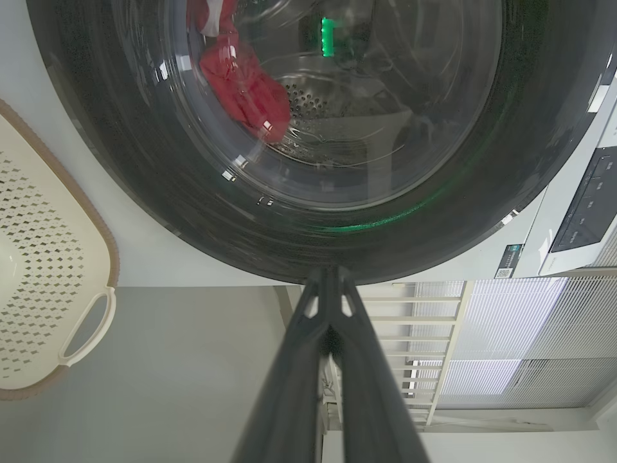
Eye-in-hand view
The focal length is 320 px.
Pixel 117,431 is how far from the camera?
0.623 m
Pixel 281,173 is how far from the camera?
0.390 m
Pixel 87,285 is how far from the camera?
0.439 m
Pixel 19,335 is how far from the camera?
0.390 m
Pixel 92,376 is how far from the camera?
0.578 m
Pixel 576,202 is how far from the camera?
0.355 m
